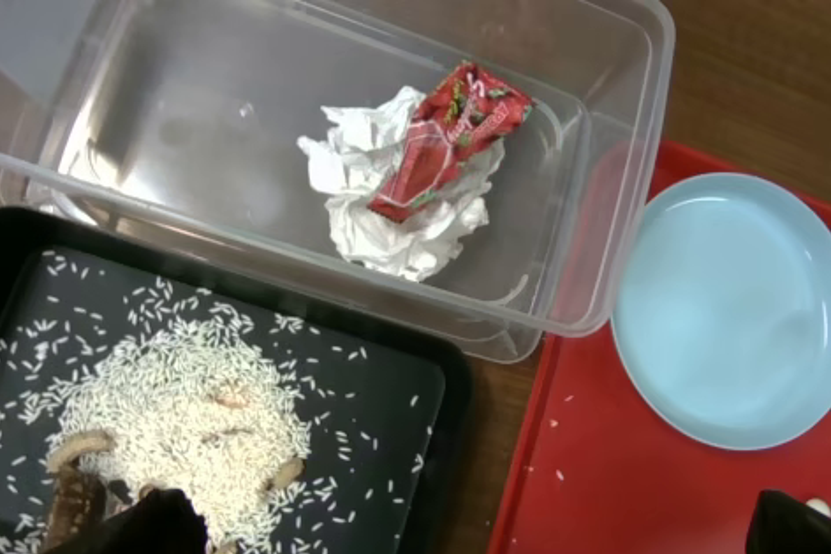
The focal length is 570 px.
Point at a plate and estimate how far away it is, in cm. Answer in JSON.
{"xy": [735, 317], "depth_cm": 39.4}
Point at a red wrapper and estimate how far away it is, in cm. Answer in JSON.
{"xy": [472, 111], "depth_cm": 35.2}
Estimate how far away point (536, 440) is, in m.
0.358
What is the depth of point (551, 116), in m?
0.384
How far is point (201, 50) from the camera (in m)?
0.348
